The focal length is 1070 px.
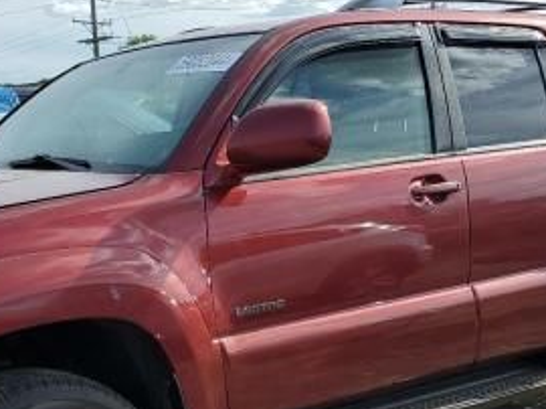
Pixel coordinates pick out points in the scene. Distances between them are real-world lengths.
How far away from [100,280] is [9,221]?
0.29 meters

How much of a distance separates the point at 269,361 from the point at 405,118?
3.70 feet

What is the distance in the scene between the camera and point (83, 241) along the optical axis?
116 inches

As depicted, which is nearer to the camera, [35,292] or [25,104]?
[35,292]

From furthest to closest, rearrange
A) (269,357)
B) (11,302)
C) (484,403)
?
(484,403) → (269,357) → (11,302)

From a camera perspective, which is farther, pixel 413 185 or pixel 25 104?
pixel 25 104

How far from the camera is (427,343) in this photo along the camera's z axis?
12.4 ft

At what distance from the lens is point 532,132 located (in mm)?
4365

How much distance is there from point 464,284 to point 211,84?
118cm

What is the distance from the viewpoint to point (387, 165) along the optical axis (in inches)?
148

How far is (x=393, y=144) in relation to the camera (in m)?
3.86

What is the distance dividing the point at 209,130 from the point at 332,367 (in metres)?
0.86

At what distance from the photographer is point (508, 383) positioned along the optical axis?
13.5ft

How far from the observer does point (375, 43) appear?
3.95 metres

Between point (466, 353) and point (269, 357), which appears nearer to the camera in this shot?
point (269, 357)

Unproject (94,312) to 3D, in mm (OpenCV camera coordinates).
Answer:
(-492, 296, 2903)

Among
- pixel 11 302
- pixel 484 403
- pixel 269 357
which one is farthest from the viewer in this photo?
pixel 484 403

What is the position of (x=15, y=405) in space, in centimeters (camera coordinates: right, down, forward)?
(-68, 53, 274)

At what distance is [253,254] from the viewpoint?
3.30m

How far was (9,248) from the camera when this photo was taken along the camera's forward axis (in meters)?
2.82

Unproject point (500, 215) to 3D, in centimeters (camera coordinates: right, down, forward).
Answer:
(84, 5, 405)

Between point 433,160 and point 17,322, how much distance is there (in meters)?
1.75

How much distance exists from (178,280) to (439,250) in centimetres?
113
